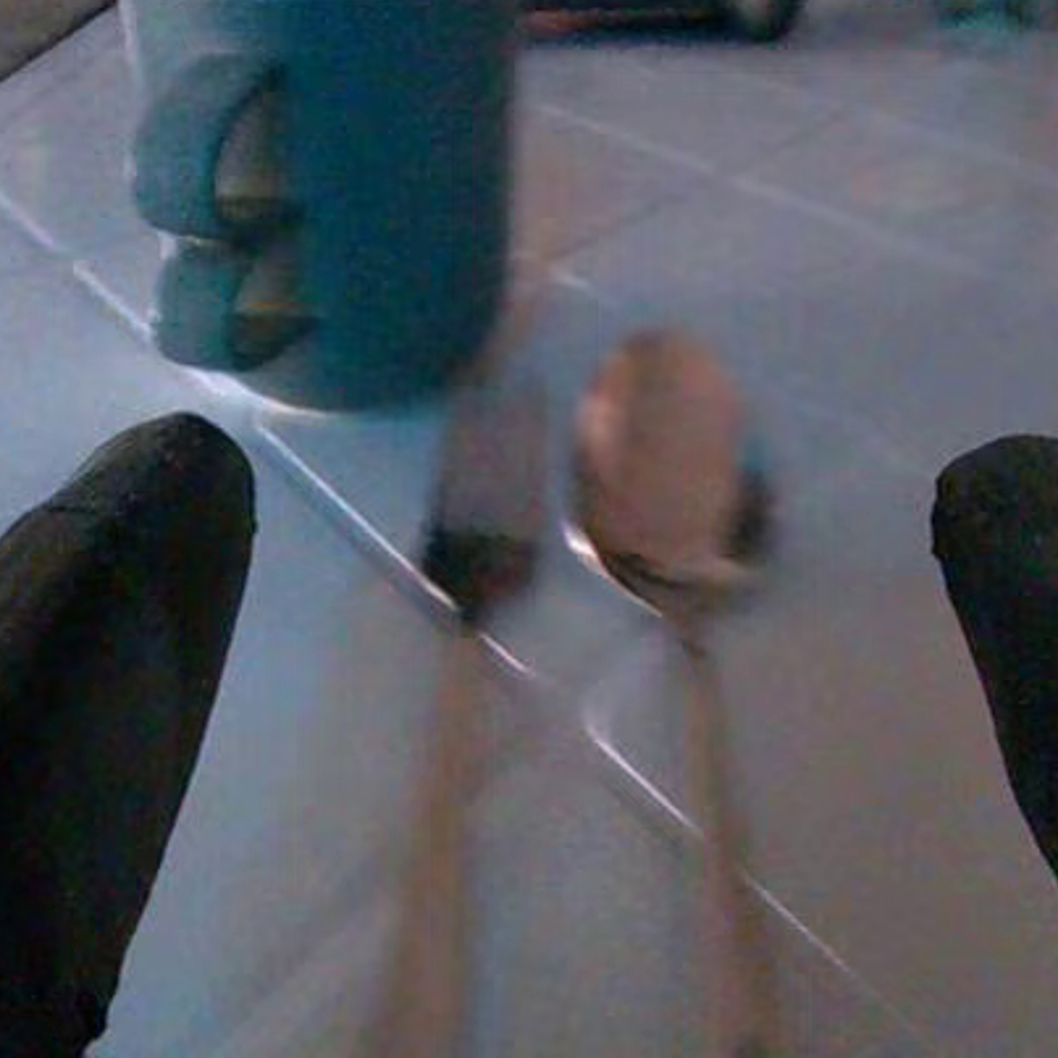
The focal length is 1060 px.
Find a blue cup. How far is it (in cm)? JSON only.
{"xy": [324, 72], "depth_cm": 18.7}
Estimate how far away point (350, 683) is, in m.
0.166
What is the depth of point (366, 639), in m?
0.174
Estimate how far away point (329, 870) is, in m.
0.138
